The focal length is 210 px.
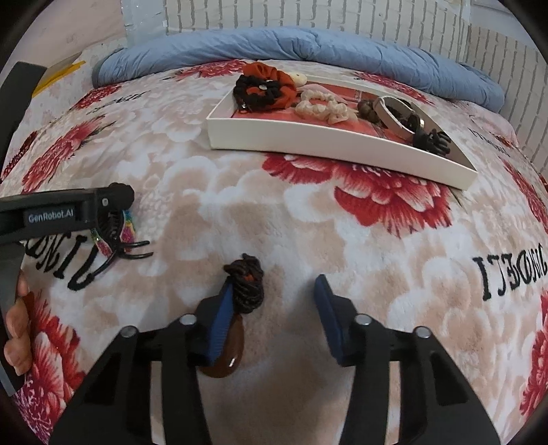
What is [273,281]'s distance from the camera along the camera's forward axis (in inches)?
4.87

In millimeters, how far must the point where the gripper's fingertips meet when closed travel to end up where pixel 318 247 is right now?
37

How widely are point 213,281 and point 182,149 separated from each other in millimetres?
157

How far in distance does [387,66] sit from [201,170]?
0.806 meters

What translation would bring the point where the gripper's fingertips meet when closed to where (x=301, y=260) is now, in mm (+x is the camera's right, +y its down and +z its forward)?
(16, -14, 4)

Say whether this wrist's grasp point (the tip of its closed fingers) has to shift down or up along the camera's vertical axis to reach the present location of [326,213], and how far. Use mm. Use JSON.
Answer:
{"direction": "up", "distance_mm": 45}

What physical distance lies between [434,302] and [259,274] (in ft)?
0.412

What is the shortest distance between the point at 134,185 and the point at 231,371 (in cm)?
18.2

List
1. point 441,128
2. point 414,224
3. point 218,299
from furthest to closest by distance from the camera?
point 441,128 → point 414,224 → point 218,299

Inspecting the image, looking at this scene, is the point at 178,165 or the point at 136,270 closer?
the point at 136,270

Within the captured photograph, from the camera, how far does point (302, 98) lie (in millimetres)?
252

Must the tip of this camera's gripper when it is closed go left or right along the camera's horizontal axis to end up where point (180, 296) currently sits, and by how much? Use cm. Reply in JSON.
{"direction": "left", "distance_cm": 5.8}

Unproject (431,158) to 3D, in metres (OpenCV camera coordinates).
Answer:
(0.167, -0.071, 0.172)

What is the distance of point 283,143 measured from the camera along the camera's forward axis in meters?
0.189

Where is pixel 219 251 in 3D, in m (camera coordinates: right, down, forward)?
(-0.037, 0.018, 0.135)

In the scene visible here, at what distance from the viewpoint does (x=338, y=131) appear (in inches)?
6.72

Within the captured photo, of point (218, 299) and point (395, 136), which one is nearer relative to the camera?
point (218, 299)

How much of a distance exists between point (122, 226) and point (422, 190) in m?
0.284

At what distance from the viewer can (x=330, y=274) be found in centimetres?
12.7

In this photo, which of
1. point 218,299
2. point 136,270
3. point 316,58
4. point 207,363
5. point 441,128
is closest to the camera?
point 207,363

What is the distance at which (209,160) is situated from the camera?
0.194 m

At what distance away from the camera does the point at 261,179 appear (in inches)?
7.06

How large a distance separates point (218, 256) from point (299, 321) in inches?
2.56

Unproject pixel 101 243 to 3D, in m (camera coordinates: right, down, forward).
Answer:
(-0.126, 0.014, 0.115)

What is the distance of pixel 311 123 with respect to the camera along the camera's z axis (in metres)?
0.244

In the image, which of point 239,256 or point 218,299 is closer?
point 218,299

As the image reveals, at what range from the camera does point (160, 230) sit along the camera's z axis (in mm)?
143
